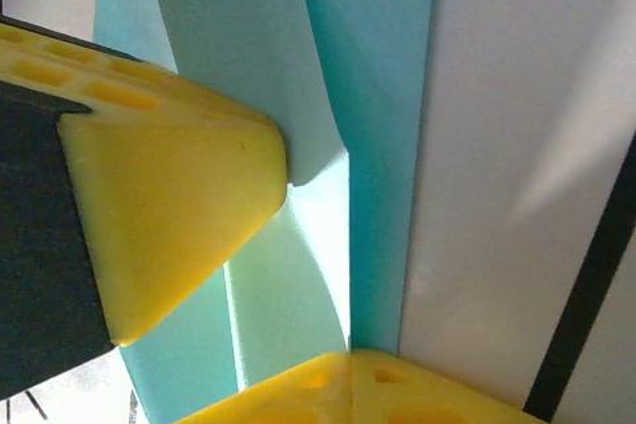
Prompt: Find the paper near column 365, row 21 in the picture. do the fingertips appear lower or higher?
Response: In the picture, the fingertips appear lower than the paper near column 365, row 21.

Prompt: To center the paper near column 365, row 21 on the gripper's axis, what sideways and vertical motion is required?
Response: Go 0.002 meters right and 0.059 meters up.

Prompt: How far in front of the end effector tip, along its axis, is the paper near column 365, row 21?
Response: Around 0.018 meters forward.

